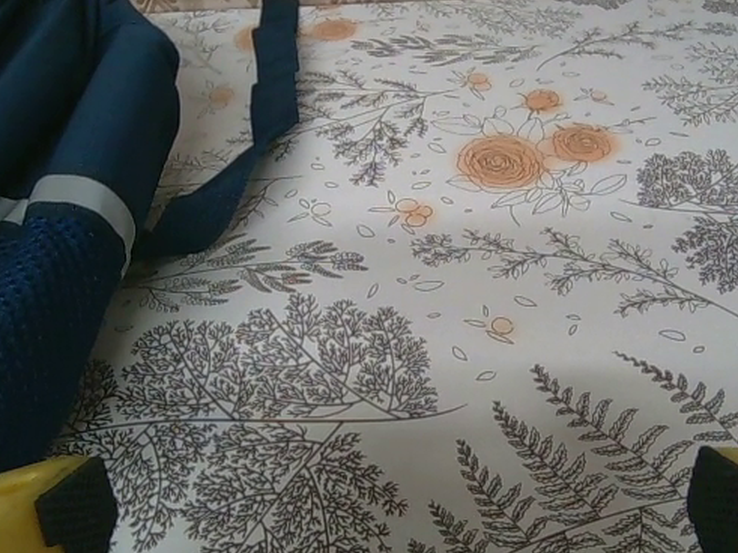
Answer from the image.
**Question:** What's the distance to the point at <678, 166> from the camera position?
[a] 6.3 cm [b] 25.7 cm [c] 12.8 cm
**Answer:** b

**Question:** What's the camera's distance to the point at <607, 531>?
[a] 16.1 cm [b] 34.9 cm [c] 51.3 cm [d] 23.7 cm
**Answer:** a

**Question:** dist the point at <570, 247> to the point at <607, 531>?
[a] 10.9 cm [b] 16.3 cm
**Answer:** a

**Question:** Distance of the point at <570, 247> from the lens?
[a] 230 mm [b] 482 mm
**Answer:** a

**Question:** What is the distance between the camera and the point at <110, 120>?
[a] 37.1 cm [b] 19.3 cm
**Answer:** b

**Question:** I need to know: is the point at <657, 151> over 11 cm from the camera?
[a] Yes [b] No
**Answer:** a

